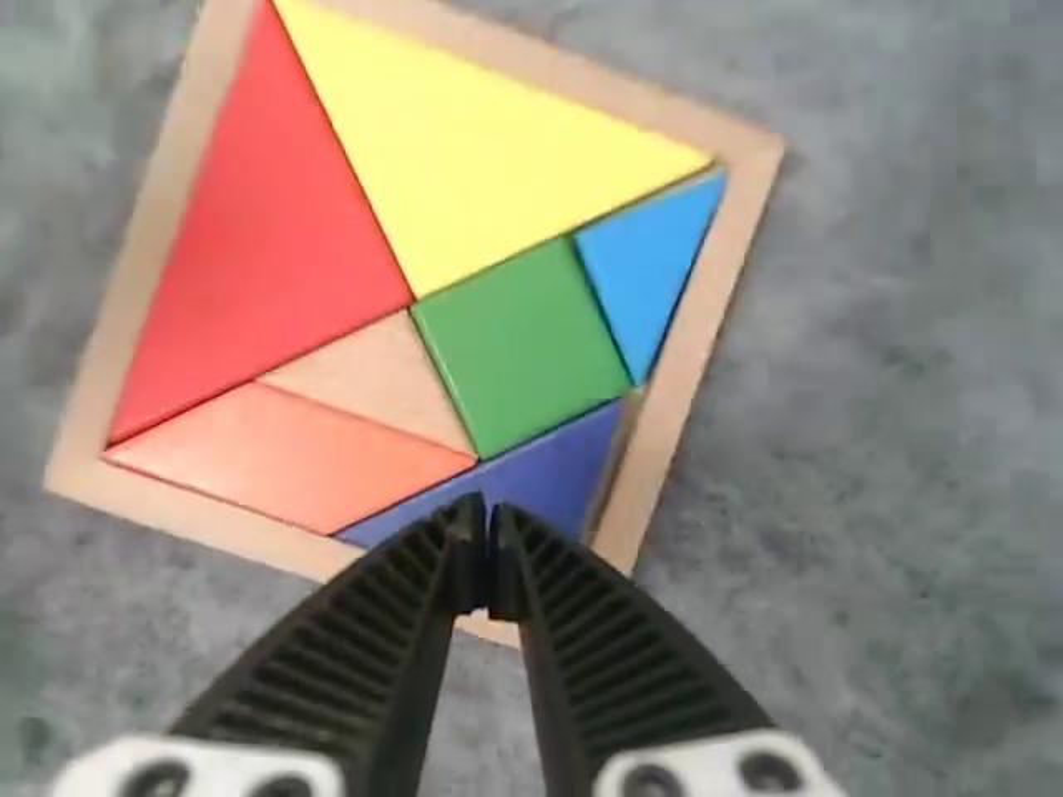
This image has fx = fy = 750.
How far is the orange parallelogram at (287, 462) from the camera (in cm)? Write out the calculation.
Actual size: about 2.6 cm
Edges: (269, 516), (308, 401)
Apparent size = sqrt((308 - 269)^2 + (516 - 401)^2) = 121 px
Depth = focal length * actual size / apparent size = 750 * 2.6 / 121 = 16.1 cm
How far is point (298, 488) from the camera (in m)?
0.164
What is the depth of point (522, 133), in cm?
16.3
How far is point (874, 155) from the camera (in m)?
0.171
